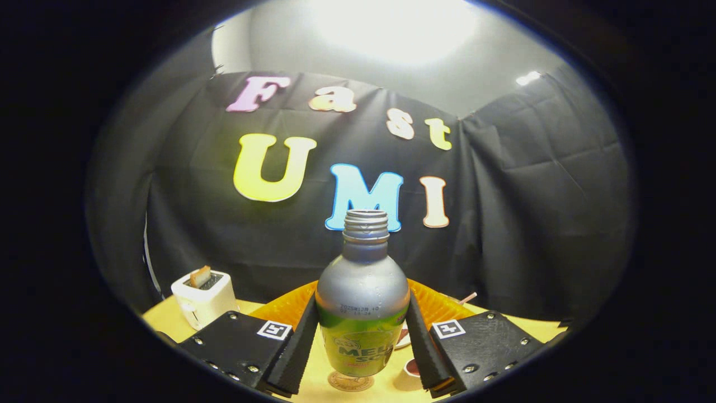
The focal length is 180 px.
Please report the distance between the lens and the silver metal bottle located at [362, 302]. about 8.8 centimeters
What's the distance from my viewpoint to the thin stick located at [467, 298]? about 42.4 centimeters
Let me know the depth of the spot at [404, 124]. about 89.4 centimeters
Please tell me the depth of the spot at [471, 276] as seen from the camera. about 83.6 centimeters
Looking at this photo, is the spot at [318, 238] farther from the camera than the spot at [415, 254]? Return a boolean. false
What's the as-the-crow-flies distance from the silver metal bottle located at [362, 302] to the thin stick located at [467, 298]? about 52.6 centimeters
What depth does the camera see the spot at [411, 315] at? about 9.6 centimeters
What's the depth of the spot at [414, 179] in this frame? about 84.6 centimeters
